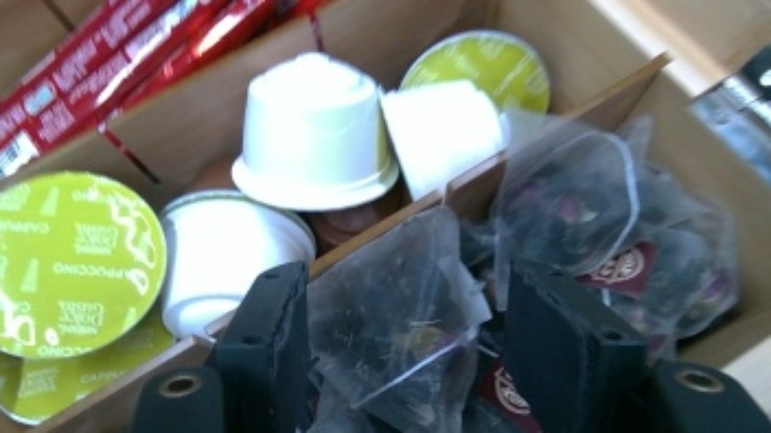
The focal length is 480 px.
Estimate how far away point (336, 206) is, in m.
0.13
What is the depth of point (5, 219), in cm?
12.7
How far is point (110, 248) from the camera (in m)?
0.13
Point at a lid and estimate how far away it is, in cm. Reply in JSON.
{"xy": [55, 252], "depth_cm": 12.7}
